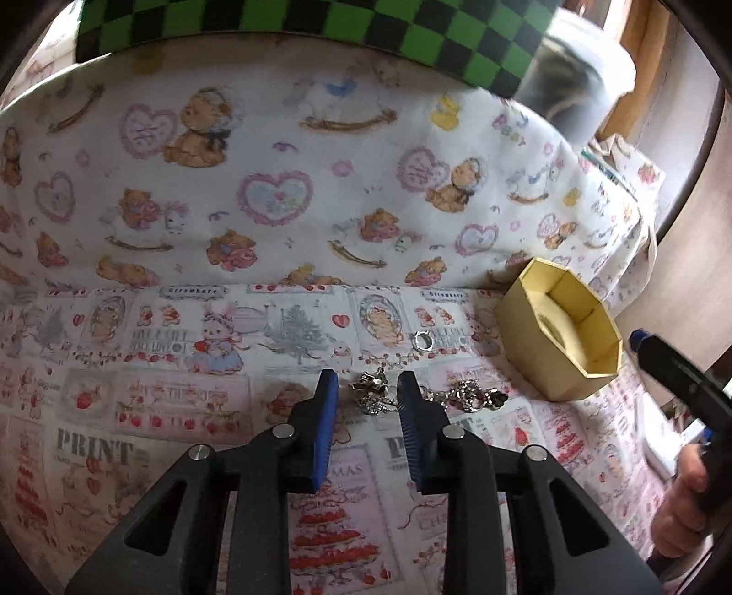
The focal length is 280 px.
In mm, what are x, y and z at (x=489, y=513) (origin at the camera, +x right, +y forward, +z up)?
(29, 47, -47)

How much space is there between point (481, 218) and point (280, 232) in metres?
0.124

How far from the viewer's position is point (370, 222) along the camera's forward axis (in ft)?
0.496

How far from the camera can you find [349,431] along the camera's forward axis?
0.126 m

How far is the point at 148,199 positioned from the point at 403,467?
0.180 m

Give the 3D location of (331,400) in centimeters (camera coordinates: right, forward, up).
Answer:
(-1.2, 10.0, -3.5)

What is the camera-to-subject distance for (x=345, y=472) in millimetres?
112

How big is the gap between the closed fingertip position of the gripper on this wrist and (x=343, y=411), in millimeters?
20

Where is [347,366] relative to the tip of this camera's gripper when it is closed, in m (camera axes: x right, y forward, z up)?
(-0.009, 0.018, 0.002)

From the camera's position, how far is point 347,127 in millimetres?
103

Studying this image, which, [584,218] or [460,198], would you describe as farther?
[584,218]

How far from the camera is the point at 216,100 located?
0.252ft

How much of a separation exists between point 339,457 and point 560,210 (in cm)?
22.6

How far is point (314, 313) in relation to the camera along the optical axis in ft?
0.536

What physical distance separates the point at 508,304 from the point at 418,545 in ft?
0.580

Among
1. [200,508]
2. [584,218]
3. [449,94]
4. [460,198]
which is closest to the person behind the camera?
[200,508]

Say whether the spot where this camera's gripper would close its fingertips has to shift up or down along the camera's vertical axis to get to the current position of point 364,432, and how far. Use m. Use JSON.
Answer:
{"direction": "down", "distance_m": 0.027}

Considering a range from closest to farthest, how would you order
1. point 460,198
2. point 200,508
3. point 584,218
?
point 200,508 < point 460,198 < point 584,218

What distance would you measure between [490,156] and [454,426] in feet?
0.444

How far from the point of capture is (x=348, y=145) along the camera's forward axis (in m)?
0.111

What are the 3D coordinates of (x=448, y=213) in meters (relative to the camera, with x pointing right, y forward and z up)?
(0.050, 0.156, 0.055)

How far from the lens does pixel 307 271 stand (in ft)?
0.559

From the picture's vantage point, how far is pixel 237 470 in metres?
0.063

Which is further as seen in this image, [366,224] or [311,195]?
[366,224]

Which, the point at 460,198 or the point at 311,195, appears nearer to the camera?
the point at 311,195

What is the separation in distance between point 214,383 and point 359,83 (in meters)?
0.148

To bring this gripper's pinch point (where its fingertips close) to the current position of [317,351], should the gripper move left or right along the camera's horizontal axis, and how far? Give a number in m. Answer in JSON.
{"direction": "left", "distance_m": 0.025}
